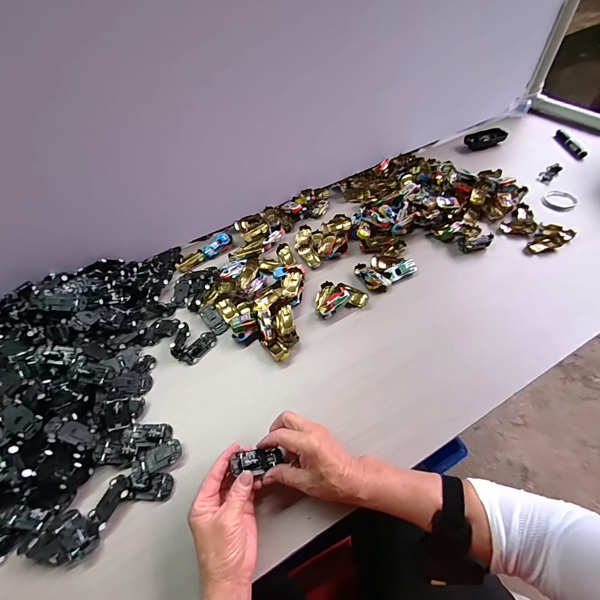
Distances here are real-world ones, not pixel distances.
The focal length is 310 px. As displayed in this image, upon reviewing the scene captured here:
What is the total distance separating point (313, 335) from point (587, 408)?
1208 millimetres

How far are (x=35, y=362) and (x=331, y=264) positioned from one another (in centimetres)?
51.2

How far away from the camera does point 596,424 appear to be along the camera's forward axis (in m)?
1.079

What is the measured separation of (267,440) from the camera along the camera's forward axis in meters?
0.385

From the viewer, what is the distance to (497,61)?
85.9 cm

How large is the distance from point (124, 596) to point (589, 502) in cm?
130.1

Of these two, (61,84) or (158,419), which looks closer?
(158,419)

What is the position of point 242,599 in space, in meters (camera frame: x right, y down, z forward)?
(-0.058, 0.301, 0.310)

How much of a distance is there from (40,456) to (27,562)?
4.55 inches

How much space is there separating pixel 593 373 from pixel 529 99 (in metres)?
1.027

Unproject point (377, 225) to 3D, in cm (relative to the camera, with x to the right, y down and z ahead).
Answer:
(16.4, -15.6, 64.9)

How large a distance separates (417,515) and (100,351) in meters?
0.509

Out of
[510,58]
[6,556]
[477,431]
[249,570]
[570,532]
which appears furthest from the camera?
[477,431]

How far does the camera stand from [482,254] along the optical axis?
0.620 metres

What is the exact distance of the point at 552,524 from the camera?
28.5 cm

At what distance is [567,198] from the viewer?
2.211ft

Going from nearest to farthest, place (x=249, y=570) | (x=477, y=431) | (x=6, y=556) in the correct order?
1. (x=249, y=570)
2. (x=6, y=556)
3. (x=477, y=431)

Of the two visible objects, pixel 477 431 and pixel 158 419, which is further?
pixel 477 431

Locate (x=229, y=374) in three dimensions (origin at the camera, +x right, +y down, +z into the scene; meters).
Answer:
(-0.116, 0.121, 0.505)

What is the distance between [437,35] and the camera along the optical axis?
911mm

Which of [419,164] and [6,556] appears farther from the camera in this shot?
[419,164]

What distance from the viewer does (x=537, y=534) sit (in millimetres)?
291

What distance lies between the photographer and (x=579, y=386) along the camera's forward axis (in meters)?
1.158
